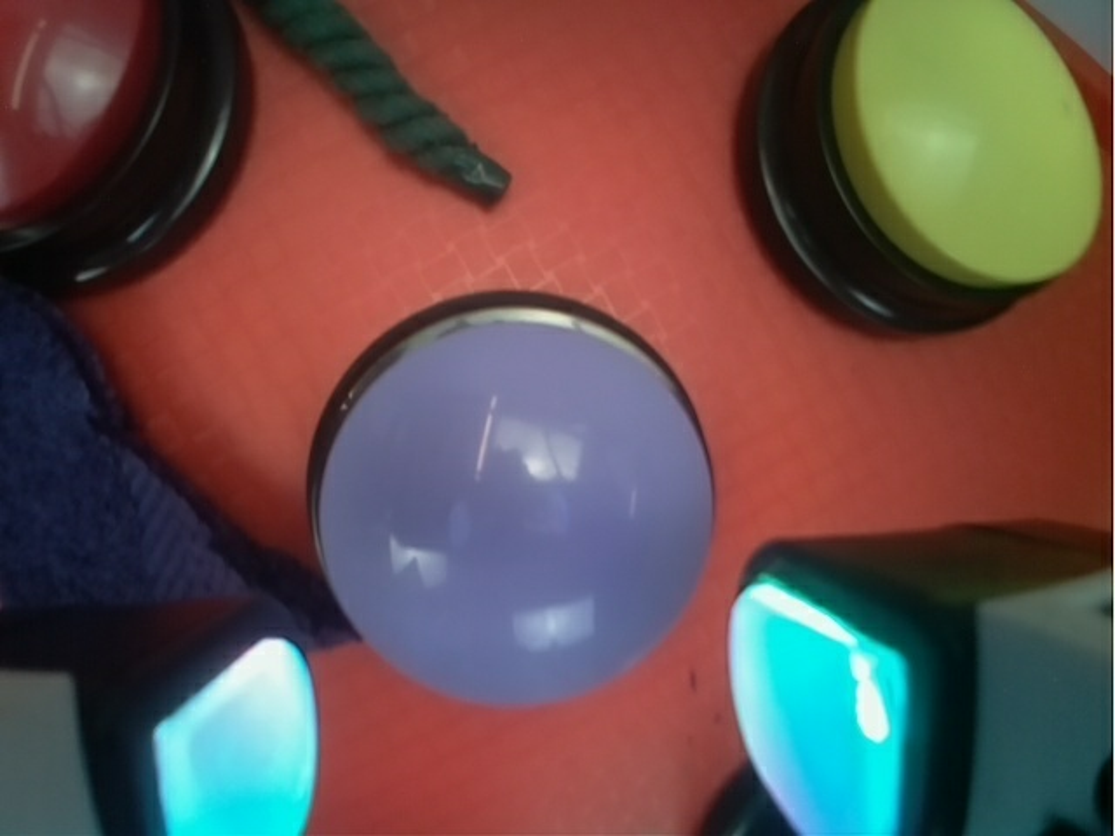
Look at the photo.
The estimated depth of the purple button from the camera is 9.9cm.
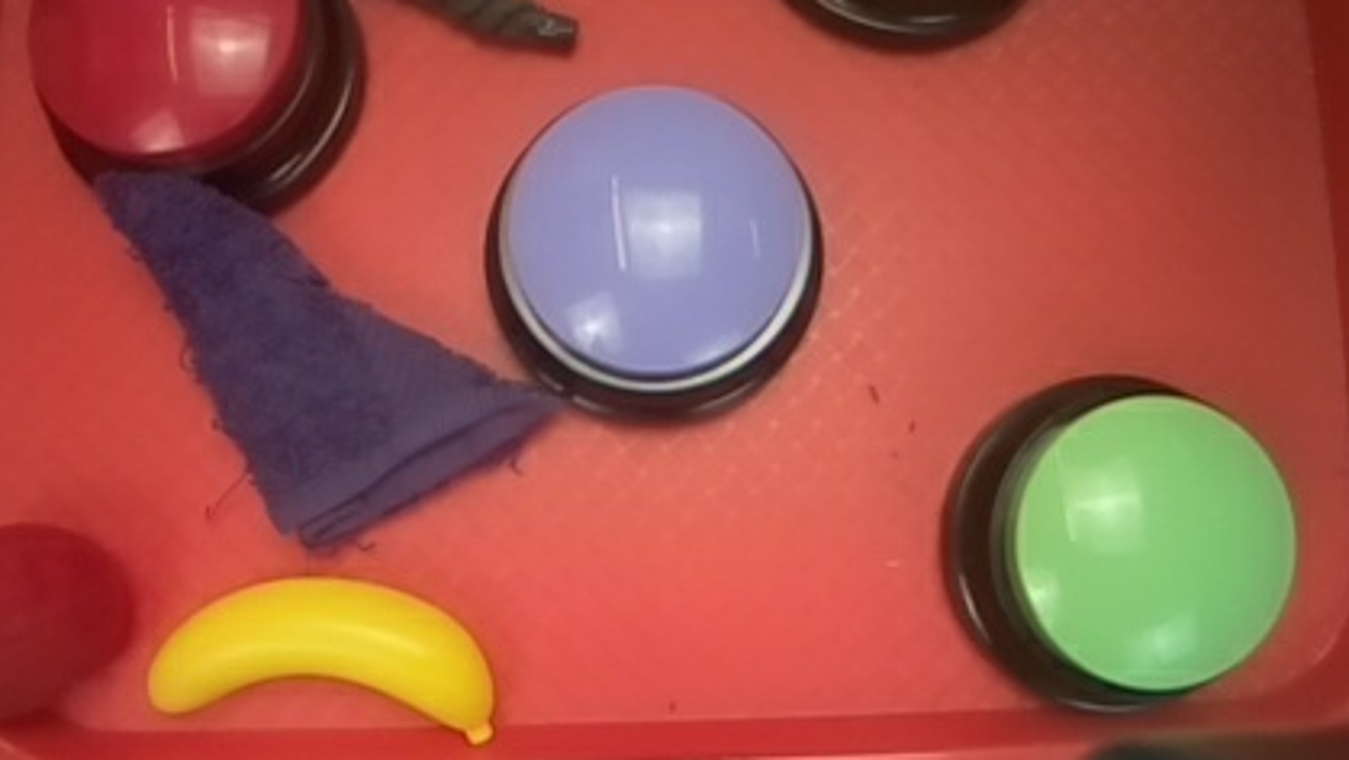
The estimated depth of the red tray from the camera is 29.4cm.
